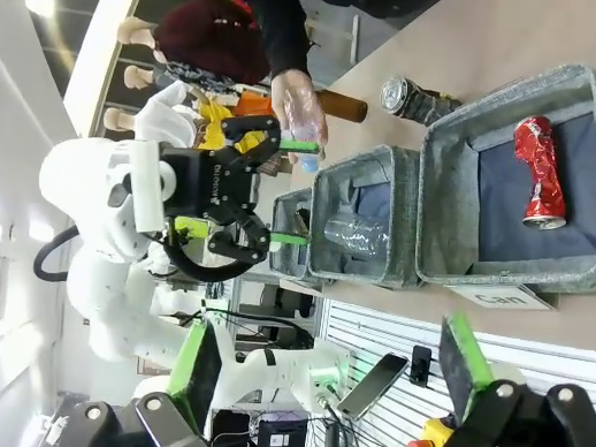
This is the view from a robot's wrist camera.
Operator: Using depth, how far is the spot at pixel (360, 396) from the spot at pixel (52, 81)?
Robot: roughly 396.9 centimeters
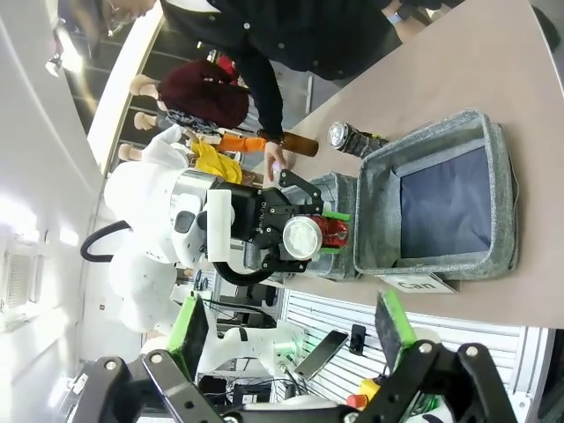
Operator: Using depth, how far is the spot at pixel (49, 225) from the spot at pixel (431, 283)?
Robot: roughly 384.6 centimeters
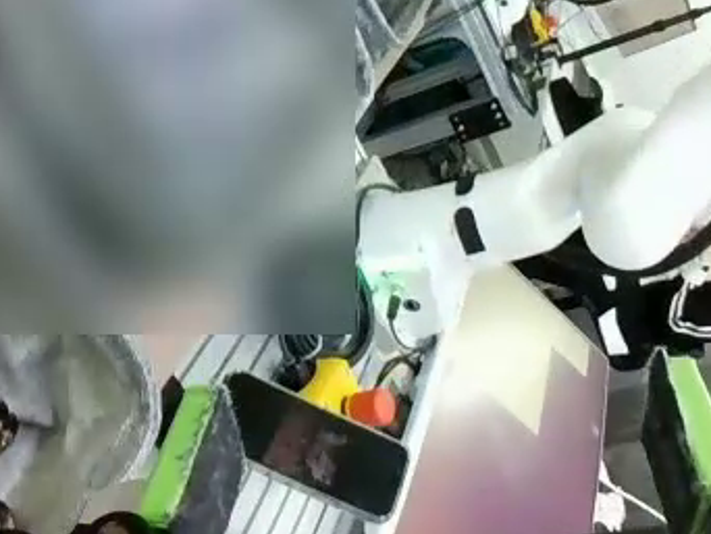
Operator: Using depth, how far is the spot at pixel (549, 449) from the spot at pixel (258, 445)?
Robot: roughly 61.8 centimeters
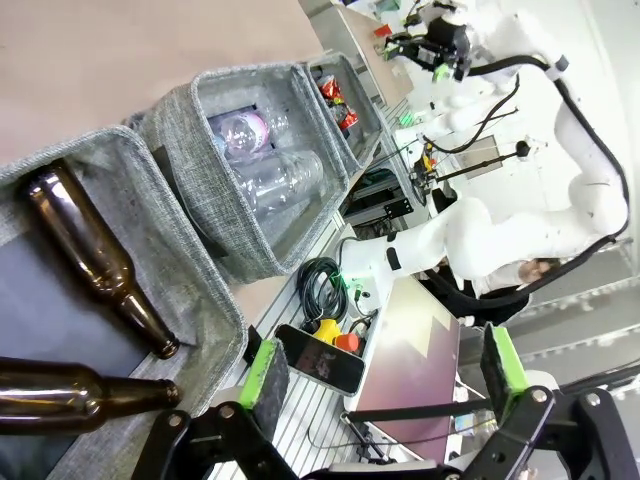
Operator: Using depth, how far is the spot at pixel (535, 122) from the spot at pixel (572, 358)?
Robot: roughly 201.1 centimeters
